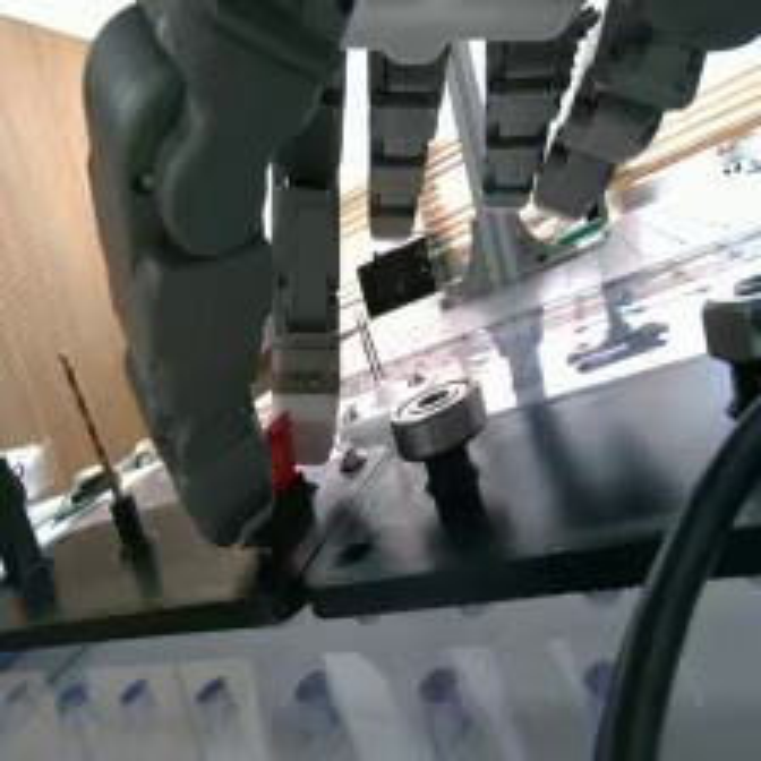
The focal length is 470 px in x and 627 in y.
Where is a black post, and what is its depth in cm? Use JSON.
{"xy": [456, 484], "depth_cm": 11.1}
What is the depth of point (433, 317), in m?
0.486
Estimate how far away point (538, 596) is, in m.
0.080
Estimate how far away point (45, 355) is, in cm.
229.9
